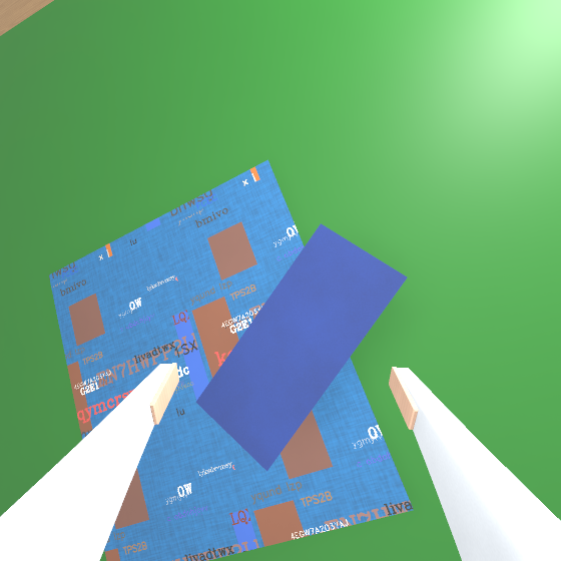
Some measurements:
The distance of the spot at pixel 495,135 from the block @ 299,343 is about 22.0 centimetres.
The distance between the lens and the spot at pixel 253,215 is 26.3 centimetres.
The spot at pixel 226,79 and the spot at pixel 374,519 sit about 39.9 centimetres from each other.
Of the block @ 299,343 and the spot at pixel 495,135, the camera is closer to the block @ 299,343.
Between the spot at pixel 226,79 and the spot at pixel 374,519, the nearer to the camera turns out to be the spot at pixel 374,519.
